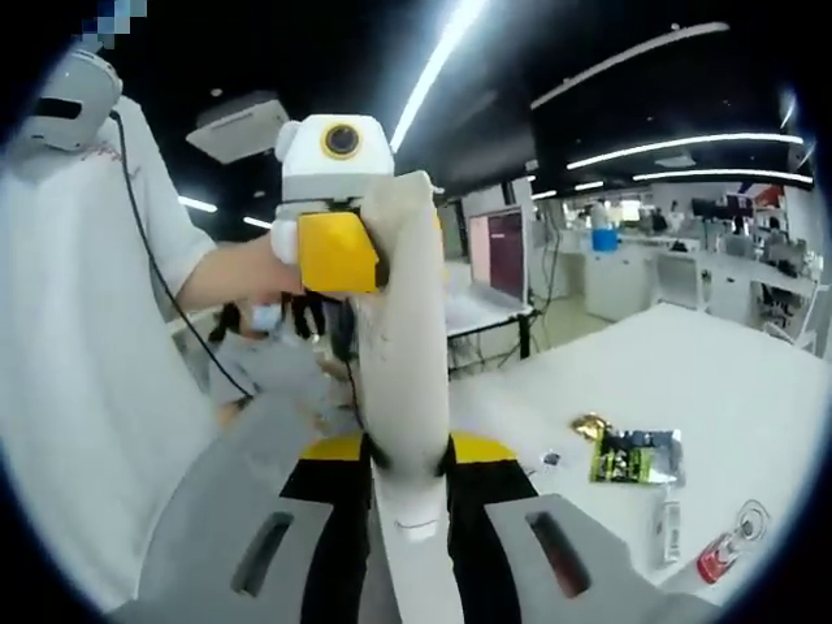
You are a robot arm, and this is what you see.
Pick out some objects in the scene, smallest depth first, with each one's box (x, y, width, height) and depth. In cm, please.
gold foil wrapper: [569, 412, 43, 30]; 36.0 cm
blue bucket: [592, 229, 27, 23]; 235.6 cm

